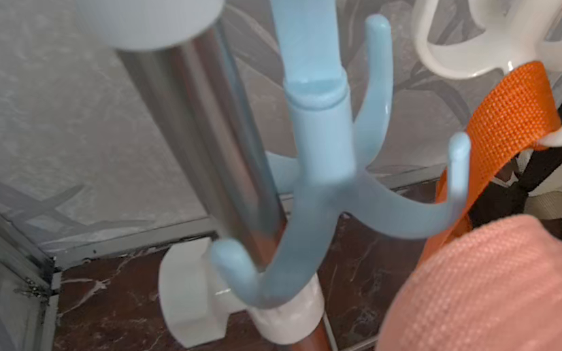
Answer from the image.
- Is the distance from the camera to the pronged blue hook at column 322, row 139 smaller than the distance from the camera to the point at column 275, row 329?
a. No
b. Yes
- b
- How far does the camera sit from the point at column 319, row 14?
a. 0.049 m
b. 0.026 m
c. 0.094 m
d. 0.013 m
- c
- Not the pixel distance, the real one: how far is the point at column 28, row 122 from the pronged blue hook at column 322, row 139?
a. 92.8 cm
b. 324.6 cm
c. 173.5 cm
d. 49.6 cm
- d
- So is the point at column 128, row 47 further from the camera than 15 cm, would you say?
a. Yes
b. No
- b
